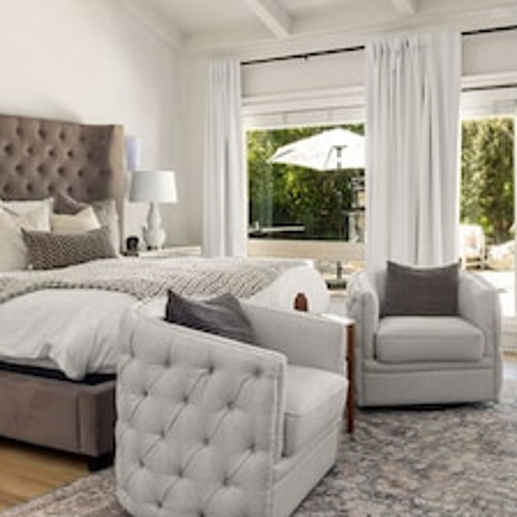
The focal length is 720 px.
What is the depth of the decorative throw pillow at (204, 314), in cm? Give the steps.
Opposite edges: (164, 308), (254, 330)
True span: about 36.1 cm
Span in the image = sqrt((254 - 164)^2 + (330 - 308)^2) = 93 px
Depth = focal length * true span / span in the image = 720 * 36.1 / 93 = 279.5 cm
